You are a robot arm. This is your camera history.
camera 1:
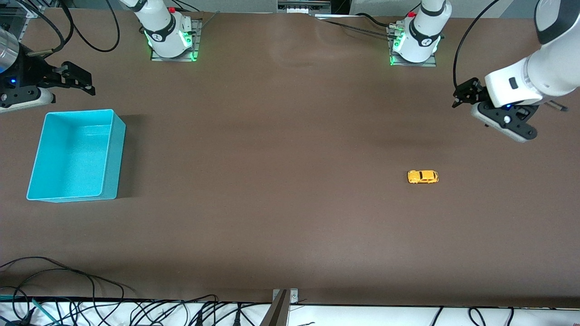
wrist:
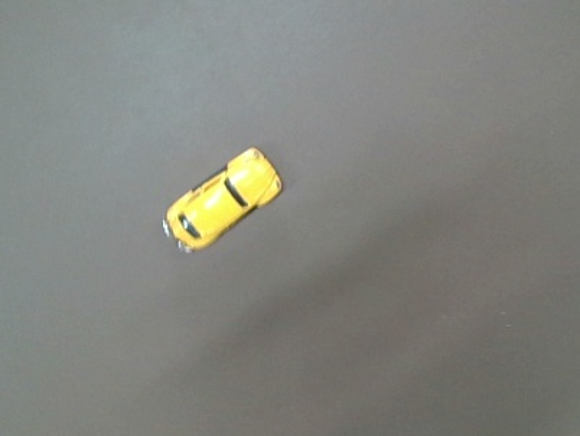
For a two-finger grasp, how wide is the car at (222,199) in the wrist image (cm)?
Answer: 4.5 cm
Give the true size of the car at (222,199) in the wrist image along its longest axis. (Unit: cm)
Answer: 10.9 cm
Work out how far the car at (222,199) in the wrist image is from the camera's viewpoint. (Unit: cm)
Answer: 47.8 cm
